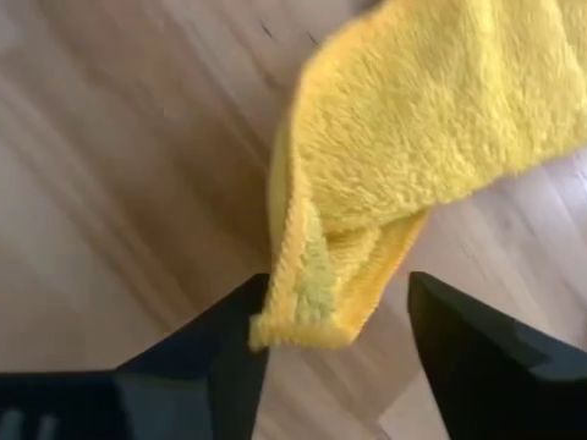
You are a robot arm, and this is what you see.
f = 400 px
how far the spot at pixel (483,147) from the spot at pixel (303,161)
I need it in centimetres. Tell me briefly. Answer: I get 5.6 centimeters.
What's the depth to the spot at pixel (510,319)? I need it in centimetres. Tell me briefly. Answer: It's 7.5 centimeters away.
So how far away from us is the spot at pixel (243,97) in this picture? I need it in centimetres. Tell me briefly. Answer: It's roughly 13.2 centimeters from the lens.
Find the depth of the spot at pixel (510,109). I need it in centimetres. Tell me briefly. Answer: I'd say 11.5 centimeters.
